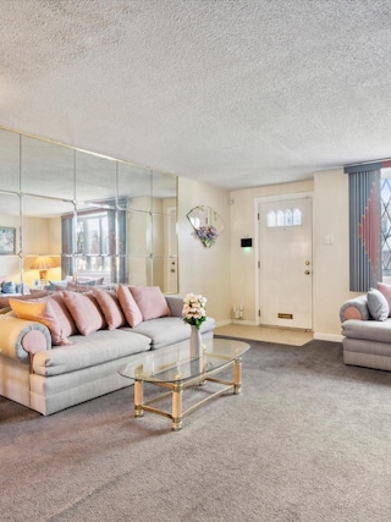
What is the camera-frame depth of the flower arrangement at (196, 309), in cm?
298.8
